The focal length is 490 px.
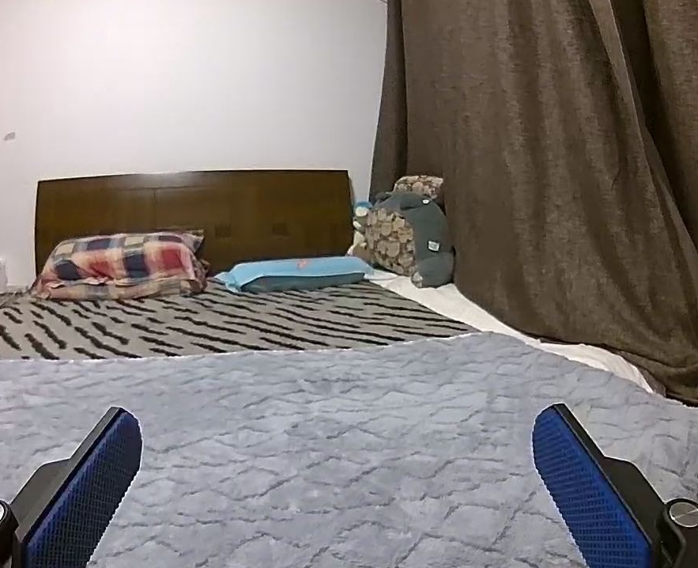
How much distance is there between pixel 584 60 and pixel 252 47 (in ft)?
5.29

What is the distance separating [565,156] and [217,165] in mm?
1542

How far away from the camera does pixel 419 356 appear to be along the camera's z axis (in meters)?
0.96

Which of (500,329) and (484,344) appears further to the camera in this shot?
(500,329)

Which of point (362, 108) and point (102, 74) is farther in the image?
point (362, 108)

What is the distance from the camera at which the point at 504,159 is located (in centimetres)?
132.7

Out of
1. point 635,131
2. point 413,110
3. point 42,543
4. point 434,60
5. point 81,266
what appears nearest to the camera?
point 42,543

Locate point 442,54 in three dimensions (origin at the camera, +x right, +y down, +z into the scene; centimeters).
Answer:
(37.3, -90.2, 175.0)

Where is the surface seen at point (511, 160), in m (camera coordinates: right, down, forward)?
(0.447, -0.338, 1.262)

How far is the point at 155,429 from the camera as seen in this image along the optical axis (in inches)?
23.95

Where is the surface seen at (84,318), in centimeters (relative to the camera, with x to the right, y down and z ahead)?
(-83.4, 11.1, 138.2)

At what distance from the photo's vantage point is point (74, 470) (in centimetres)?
8.4

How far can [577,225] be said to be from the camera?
1.12m

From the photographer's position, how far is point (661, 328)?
0.92 meters

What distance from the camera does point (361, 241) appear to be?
2238mm

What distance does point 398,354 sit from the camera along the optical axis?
0.98 m

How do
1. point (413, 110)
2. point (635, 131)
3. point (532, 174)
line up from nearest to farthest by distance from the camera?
1. point (635, 131)
2. point (532, 174)
3. point (413, 110)

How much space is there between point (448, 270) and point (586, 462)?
69.72 inches

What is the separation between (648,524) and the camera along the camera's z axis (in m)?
0.07

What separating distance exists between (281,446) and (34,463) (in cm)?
31.4

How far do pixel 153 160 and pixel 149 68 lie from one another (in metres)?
0.45

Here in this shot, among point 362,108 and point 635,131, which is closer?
point 635,131

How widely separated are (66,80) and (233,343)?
5.612 feet
